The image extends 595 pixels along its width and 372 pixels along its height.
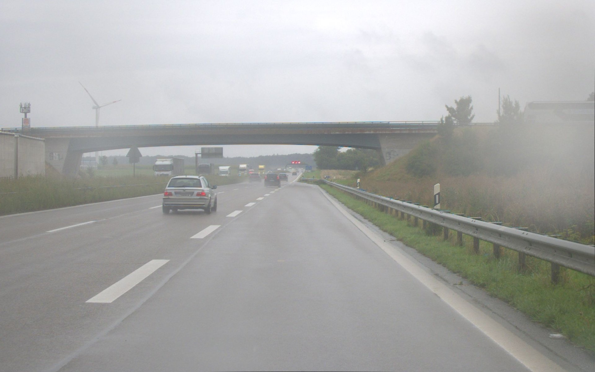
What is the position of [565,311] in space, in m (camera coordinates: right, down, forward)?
(2.79, 1.33, 10.97)

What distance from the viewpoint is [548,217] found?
2677 centimetres

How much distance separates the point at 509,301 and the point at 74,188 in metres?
37.3

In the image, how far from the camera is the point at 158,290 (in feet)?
44.4

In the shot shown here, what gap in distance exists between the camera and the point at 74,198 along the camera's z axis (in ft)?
154

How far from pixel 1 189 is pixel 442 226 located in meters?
19.1

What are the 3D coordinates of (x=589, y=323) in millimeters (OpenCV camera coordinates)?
(2898, 1385, 10460)

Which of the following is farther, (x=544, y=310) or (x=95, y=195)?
(x=95, y=195)

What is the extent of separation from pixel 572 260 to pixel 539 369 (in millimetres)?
3910

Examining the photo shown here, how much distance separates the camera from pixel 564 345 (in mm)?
9678

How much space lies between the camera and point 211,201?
37038 mm

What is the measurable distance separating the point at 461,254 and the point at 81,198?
31.5 metres

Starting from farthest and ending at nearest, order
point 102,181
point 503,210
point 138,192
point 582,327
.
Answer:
point 138,192
point 102,181
point 503,210
point 582,327

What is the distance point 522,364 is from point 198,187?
29.0 m

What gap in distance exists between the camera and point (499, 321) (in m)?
11.1

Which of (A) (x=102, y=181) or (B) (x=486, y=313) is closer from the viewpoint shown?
(B) (x=486, y=313)

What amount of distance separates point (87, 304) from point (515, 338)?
16.3 ft

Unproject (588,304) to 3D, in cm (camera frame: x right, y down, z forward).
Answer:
(328, 135, 1186)

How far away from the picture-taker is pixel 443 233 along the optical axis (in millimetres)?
25398

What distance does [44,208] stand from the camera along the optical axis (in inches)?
1641

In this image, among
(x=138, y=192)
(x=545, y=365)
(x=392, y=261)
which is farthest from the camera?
(x=138, y=192)

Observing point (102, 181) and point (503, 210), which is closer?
point (503, 210)

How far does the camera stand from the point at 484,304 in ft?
41.7
